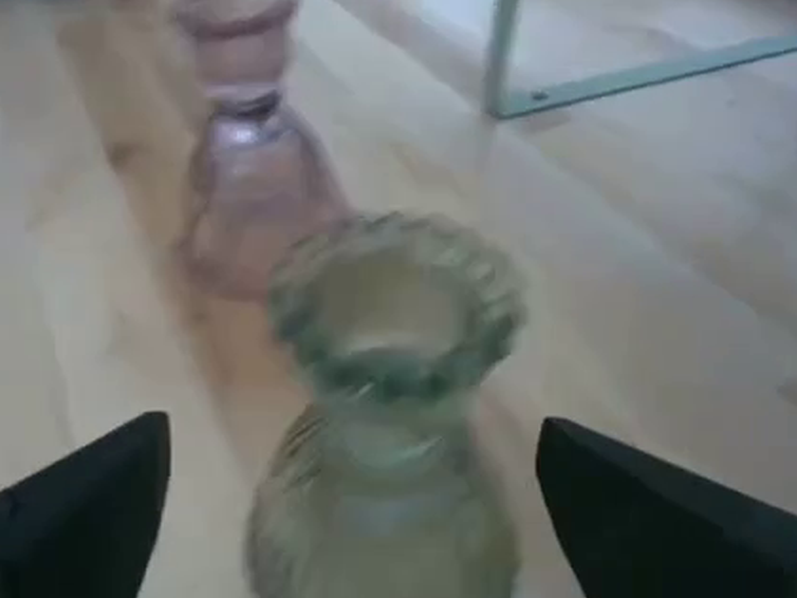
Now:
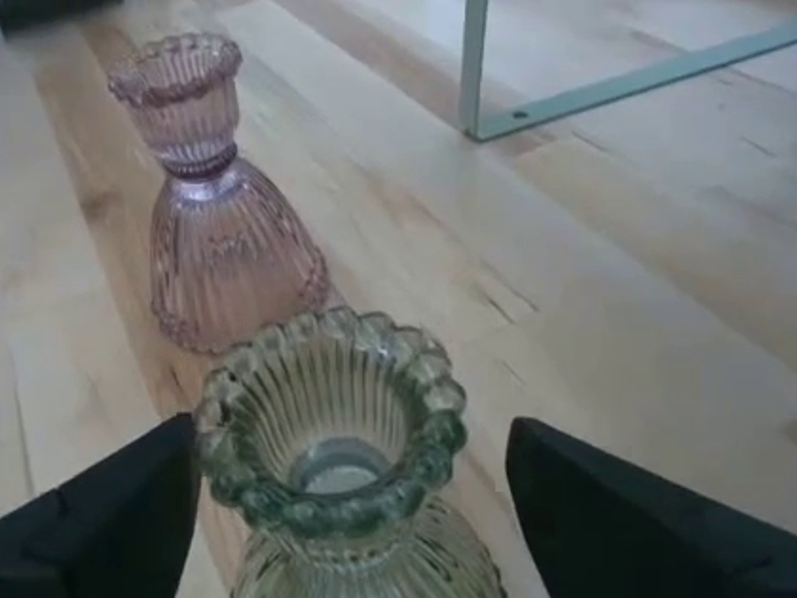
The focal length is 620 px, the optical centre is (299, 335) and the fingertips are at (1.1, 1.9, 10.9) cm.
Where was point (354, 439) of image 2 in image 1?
[410, 346]
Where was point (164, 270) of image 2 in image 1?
[197, 210]
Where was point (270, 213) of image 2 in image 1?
[307, 165]
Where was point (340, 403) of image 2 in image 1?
[397, 305]
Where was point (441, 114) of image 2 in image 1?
[464, 92]
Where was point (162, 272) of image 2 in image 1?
[195, 212]
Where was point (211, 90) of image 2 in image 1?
[268, 28]
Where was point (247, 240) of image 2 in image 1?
[282, 189]
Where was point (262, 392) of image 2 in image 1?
[327, 284]
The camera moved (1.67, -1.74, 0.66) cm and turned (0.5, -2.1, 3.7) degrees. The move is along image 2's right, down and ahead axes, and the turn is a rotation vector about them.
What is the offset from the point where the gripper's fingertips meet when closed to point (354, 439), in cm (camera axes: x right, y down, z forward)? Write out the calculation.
Same point in image 1: (410, 346)
Lens distortion: small
Without the rotation = (410, 346) rotated by (-0.5, 2.1, -3.7) degrees = (434, 344)
Parallax in y = 344 - 439 = -95 px
Pixels from centre = 344 - 335 = 9 px
Depth = (focal length * move down - pixels from centre * move ahead) / parallax = (620 * (-1.74) - 9 * 0.66) / (-95) = (-1078.8 - 5.94) / (-95) = -1084.74 / (-95) = 11.4 cm
Right of the camera = (x - centre x) * depth / focal length = (354 - 299) * 11.4 / 620 = 1.0 cm
Down from the camera = (y - centre y) * depth / focal length = (439 - 335) * 11.4 / 620 = 1.9 cm
Offset = (right, down, depth) - fingertips = (1.0, 1.9, 11.4) - (1.1, 1.9, 10.9) = (-0.1, 0.0, 0.5) cm
Is that point where the fingertips would close? maybe
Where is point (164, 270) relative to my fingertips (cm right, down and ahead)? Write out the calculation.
Same point in image 1: (197, 210)
Lens distortion: small
Without the rotation = (197, 210) rotated by (-0.5, 2.1, -3.7) degrees = (213, 222)
Parallax in x = 213 - 164 = 49 px
Pixels from centre = 213 - 299 = -86 px
Depth = (focal length * move right - pixels from centre * move ahead) / parallax = (620 * 1.67 - (-86) * 0.66) / 49 = (1035.4 - (-56.76)) / 49 = 1092.16 / 49 = 22.3 cm
Right of the camera = (x - centre x) * depth / focal length = (164 - 299) * 22.3 / 620 = -4.9 cm
Down from the camera = (y - centre y) * depth / focal length = (270 - 335) * 22.3 / 620 = -2.3 cm
Offset = (right, down, depth) - fingertips = (-4.9, -2.3, 22.3) - (1.1, 1.9, 10.9) = (-6.0, -4.2, 11.4) cm
Is that point where the fingertips would close? no
